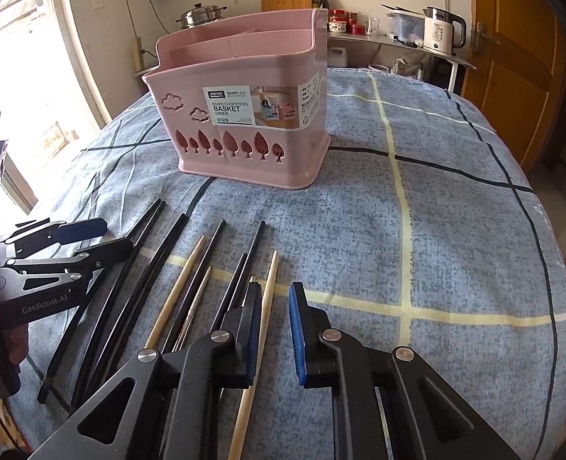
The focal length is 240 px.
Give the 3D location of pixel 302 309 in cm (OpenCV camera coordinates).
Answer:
(0.8, 3.4, 9.7)

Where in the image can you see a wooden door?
[514,68]

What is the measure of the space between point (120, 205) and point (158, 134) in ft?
0.457

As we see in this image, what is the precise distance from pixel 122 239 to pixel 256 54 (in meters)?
0.179

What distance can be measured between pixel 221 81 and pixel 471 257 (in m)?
0.216

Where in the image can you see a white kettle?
(443, 29)

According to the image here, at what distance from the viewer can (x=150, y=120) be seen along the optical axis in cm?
32.8

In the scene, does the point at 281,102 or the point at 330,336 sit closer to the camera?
the point at 330,336

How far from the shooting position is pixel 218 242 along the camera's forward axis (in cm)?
16.4

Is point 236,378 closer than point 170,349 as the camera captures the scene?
Yes

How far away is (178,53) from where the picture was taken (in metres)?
0.158

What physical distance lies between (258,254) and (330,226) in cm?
5.3

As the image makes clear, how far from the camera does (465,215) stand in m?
0.156

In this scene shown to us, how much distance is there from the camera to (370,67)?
108.5 cm

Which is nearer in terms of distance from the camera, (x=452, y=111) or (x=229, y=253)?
(x=229, y=253)

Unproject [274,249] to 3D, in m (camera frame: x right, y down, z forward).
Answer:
(-0.006, 0.013, 0.156)

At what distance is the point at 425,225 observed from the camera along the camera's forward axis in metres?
0.155

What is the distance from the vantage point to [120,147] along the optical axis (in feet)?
0.924

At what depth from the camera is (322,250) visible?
0.501 ft
